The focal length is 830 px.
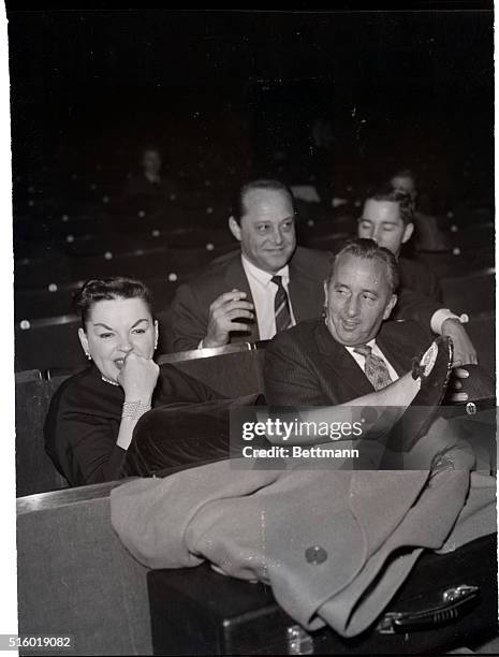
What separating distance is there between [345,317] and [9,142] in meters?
0.50

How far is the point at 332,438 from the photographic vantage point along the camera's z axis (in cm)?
107

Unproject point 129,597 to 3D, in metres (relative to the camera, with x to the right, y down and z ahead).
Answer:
(-0.14, 0.31, 0.97)

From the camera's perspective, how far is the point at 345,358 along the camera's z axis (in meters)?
1.13

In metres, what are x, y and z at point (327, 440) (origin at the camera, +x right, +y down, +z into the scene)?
(0.10, 0.14, 1.07)

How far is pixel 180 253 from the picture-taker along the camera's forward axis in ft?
5.27

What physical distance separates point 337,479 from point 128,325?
35cm

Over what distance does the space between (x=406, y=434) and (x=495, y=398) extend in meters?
0.18

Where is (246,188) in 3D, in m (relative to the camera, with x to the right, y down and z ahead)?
(0.00, -0.21, 1.27)

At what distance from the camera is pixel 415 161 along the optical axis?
1410 mm

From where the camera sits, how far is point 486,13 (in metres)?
1.14

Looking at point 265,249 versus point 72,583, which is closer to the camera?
point 72,583

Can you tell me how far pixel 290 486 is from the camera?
93cm

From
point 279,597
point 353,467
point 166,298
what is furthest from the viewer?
point 166,298

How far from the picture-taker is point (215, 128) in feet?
3.85

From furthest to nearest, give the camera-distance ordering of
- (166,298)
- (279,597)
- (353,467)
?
(166,298) → (353,467) → (279,597)

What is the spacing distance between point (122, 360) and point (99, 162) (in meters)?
0.50

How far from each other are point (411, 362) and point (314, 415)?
0.53 feet

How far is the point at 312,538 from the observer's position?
34.1 inches

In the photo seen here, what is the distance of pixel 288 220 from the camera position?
4.21 ft

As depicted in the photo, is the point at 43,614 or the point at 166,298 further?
the point at 166,298

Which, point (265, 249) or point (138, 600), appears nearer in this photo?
point (138, 600)

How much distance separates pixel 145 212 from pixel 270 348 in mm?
764
